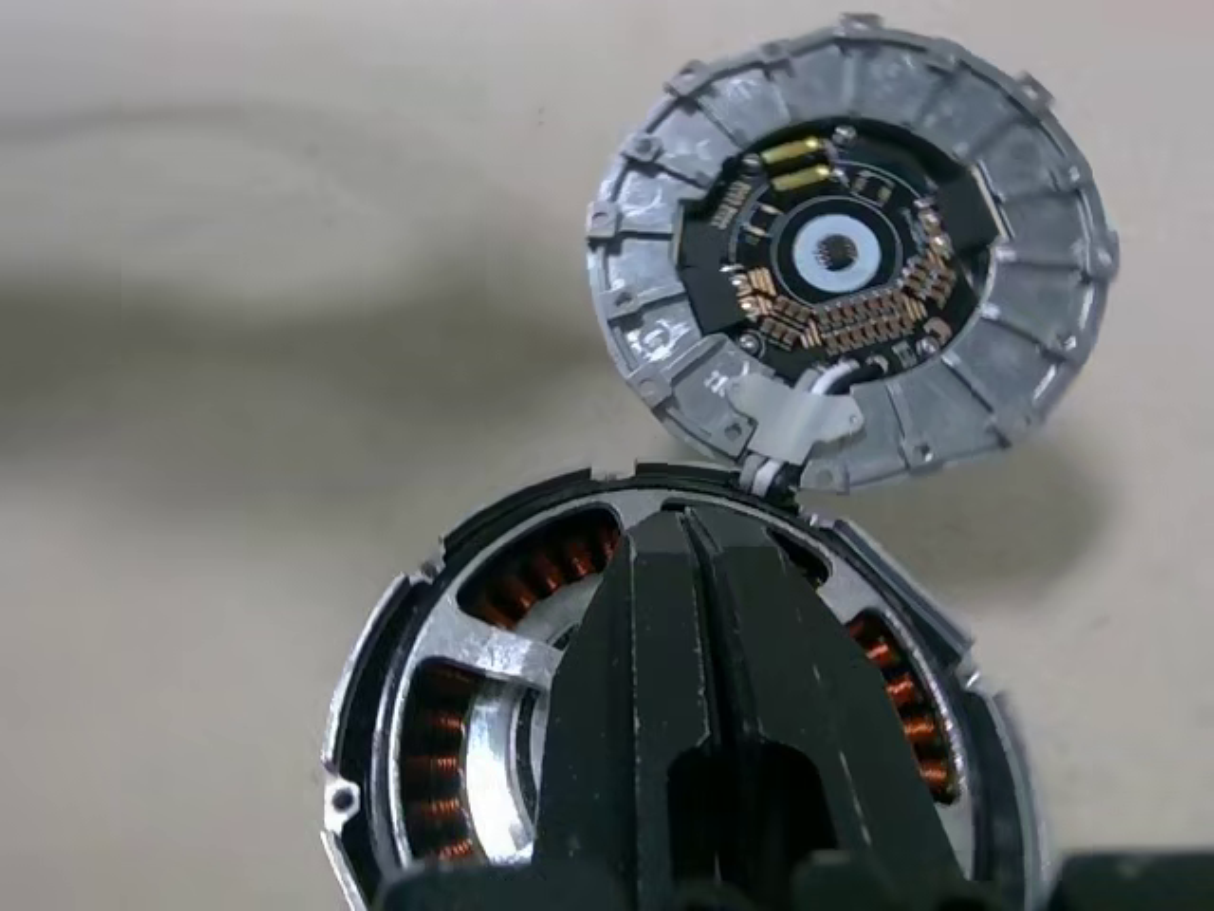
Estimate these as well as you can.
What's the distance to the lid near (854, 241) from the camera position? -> I'd say 138 millimeters.
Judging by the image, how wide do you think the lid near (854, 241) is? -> Probably around 91 millimeters.
